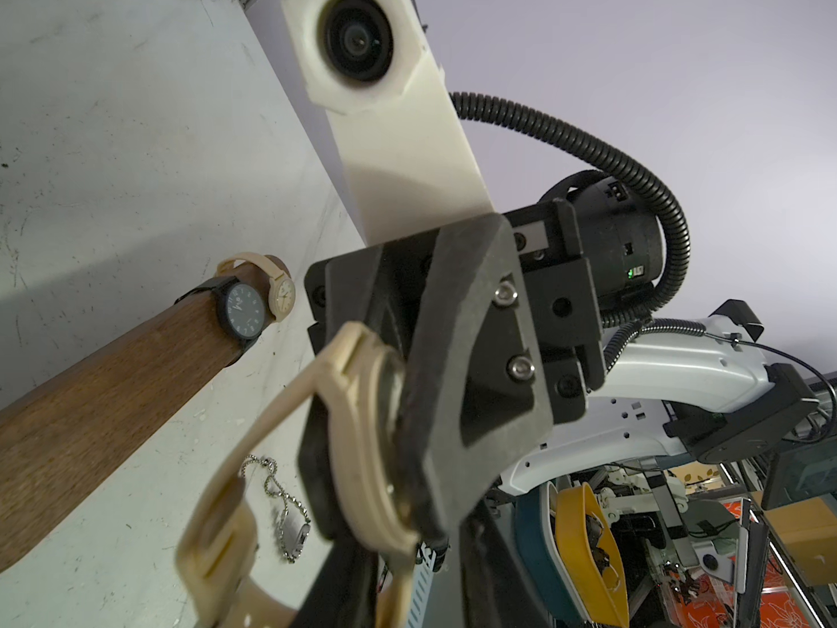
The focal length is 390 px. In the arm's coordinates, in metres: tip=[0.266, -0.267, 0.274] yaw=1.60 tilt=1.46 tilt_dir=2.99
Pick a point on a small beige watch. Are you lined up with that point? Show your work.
Small beige watch: pixel (283, 289)
Where the gripper would land if lowered vertically: (425, 508)
Offset right in the image ≈ 0.023 m (measured parallel to the ground, though from here the point appears left of the landing spot)
Offset up in the image ≈ 0.210 m
Image right, in the arm's axes = (cos(yaw), sin(yaw)) = (cos(1.60), sin(1.60)) = (-0.029, 1.000)
Image up, in the arm's axes = (-sin(yaw), cos(yaw)) = (-1.000, -0.029)
Move = offset right × image right + offset up × image up = 0.023 × (-0.029, 1.000) + 0.210 × (-1.000, -0.029) = (-0.211, 0.017) m
Target = tip + move = (0.266, -0.267) + (-0.211, 0.017) = (0.055, -0.250) m
Distance to move = √((-0.211)² + 0.017²) = 0.212 m
Lined up (within 0.02 m)? 0.212 ≥ 0.02, so no
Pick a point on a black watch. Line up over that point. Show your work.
Black watch: pixel (241, 308)
Where the gripper would land if lowered vertically: (425, 508)
Offset right in the image ≈ 0.001 m
Offset up in the image ≈ 0.169 m
Image right, in the arm's axes = (cos(yaw), sin(yaw)) = (cos(1.60), sin(1.60)) = (-0.029, 1.000)
Image up, in the arm's axes = (-sin(yaw), cos(yaw)) = (-1.000, -0.029)
Move = offset right × image right + offset up × image up = 0.001 × (-0.029, 1.000) + 0.169 × (-1.000, -0.029) = (-0.169, -0.004) m
Target = tip + move = (0.266, -0.267) + (-0.169, -0.004) = (0.097, -0.271) m
Distance to move = √((-0.169)² + (-0.004)²) = 0.169 m
Lined up before the move (within 0.02 m)? 0.169 ≥ 0.02, so no
